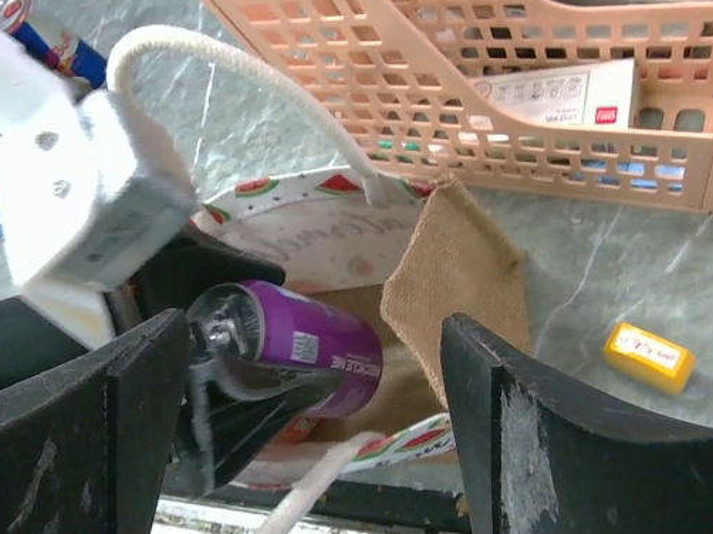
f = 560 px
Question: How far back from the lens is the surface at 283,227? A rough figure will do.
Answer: About 36 cm.

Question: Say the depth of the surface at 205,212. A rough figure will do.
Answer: Roughly 33 cm.

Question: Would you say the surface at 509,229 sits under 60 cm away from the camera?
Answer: Yes

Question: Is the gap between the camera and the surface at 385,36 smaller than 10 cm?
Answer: No

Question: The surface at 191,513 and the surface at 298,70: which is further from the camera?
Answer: The surface at 191,513 is the more distant one.

